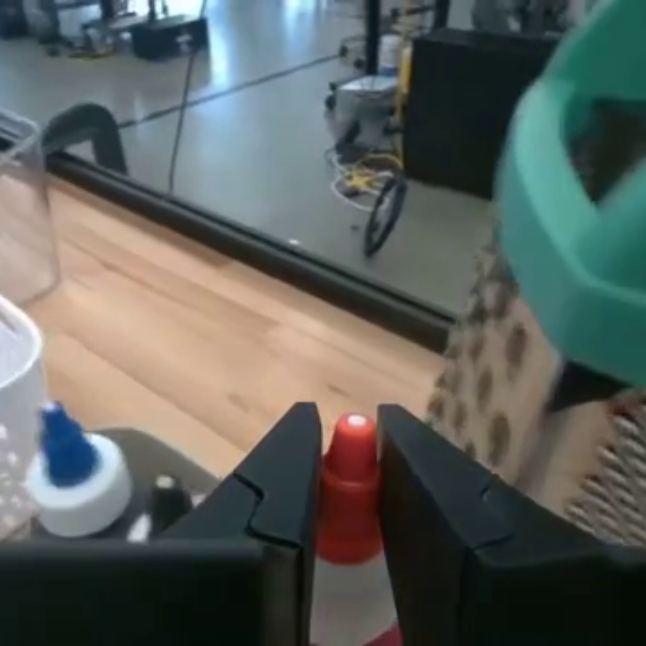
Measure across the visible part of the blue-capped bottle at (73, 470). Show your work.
Physical size: about 3.0 cm
Edges: (27, 470), (128, 470)
Size in pixels = 128 - 27 = 101 px
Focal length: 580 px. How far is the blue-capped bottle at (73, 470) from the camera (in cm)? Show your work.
Depth = focal length * physical size / size in pixels = 580 * 3.0 / 101 = 17.2 cm
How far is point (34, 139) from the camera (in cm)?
35.3
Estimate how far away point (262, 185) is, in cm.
251.6
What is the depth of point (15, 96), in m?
3.46
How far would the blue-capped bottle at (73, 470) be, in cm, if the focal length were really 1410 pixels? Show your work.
Depth = focal length * physical size / size in pixels = 1410 * 3.0 / 101 = 41.9 cm
